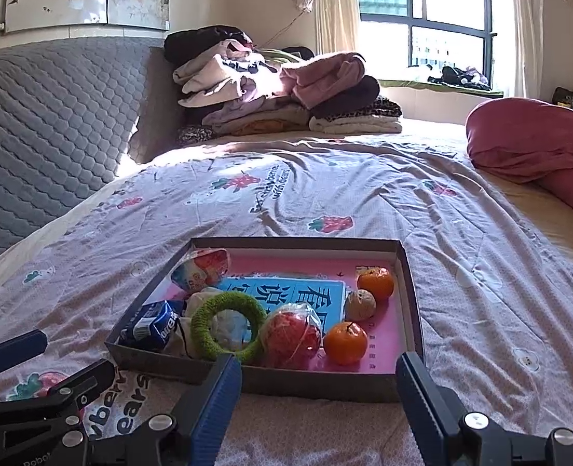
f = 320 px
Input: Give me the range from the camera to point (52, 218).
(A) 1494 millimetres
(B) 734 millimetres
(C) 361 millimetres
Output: B
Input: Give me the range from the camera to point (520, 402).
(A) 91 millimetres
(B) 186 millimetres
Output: B
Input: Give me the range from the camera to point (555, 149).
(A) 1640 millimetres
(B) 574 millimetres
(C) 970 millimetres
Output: B
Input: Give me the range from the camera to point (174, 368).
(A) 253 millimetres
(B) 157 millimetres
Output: A
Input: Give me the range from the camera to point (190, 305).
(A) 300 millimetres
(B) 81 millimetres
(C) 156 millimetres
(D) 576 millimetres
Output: A
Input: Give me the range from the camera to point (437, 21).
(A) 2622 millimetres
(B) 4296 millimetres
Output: A
